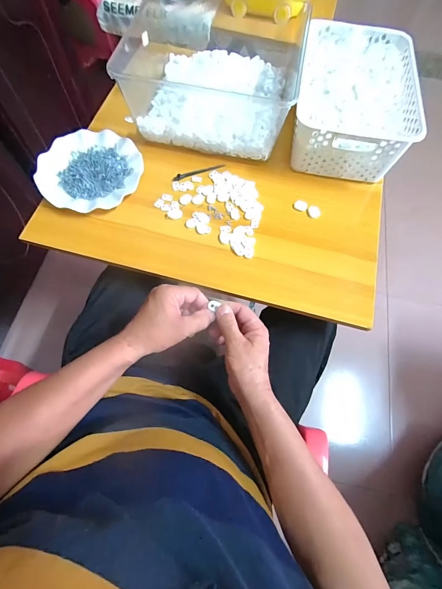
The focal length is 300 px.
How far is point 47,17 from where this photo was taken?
0.784 metres

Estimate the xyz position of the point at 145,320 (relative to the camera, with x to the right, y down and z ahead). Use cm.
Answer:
(-9.4, 3.2, 37.0)

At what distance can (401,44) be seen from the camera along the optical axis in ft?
1.916

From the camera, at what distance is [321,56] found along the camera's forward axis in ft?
1.898

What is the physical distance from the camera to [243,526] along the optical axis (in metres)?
0.277

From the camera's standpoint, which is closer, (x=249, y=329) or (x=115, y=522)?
(x=115, y=522)

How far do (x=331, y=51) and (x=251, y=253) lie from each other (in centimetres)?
44.7

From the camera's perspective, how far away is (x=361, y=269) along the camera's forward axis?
0.499 m

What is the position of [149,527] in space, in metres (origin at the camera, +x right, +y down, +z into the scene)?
(-0.056, 0.182, 0.234)

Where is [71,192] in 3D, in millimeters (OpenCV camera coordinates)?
(-261, -179, 524)

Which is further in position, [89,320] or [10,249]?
[10,249]

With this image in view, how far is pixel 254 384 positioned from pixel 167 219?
0.319 m

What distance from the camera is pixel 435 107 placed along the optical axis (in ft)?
5.677

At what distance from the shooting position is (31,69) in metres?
0.755

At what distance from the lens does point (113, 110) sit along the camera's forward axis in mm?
631

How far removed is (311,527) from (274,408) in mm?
122

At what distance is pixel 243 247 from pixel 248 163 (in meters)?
0.188

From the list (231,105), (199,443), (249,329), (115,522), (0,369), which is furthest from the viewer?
(0,369)

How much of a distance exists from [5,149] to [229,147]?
0.591 metres

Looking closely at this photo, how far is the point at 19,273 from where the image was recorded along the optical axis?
894 mm

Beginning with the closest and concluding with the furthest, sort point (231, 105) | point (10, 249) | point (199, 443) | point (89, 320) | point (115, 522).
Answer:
point (115, 522) → point (199, 443) → point (89, 320) → point (231, 105) → point (10, 249)

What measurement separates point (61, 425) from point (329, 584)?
1.056 ft

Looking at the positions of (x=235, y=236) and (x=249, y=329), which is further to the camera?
(x=235, y=236)
